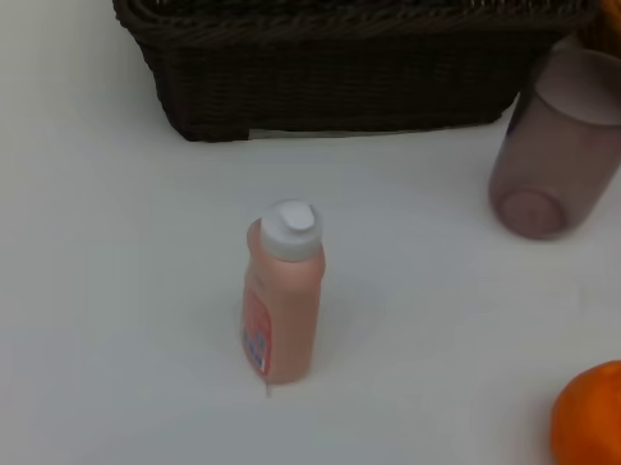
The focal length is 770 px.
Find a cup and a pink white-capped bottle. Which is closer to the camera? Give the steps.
Cup: at (561, 160), depth ≈ 42.5 cm
Pink white-capped bottle: at (281, 294), depth ≈ 35.7 cm
Comparison: 35.7 < 42.5
Answer: pink white-capped bottle
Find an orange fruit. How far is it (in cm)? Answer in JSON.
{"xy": [602, 433], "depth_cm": 34.6}
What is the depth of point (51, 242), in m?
0.478
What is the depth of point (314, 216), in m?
0.345
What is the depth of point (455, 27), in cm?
45.1
